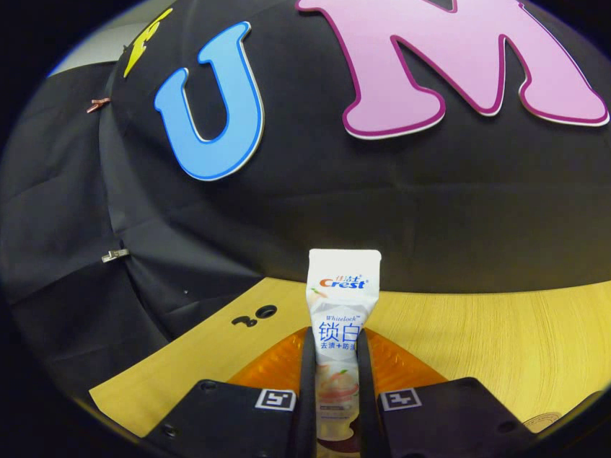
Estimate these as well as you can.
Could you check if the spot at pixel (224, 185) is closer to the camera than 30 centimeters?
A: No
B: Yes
A
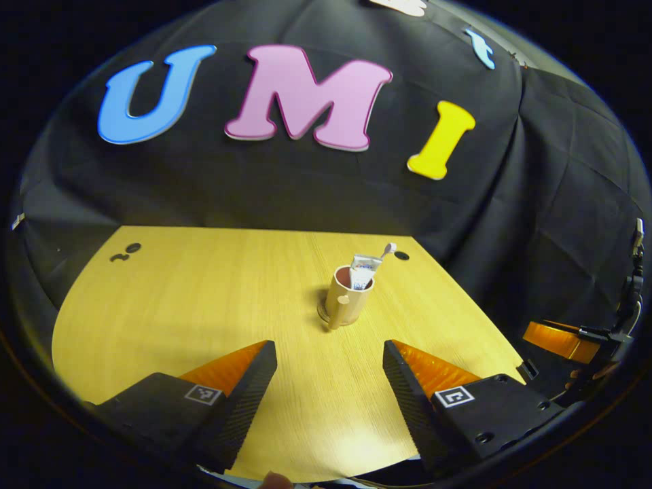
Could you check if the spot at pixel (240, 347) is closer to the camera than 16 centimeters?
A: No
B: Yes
A
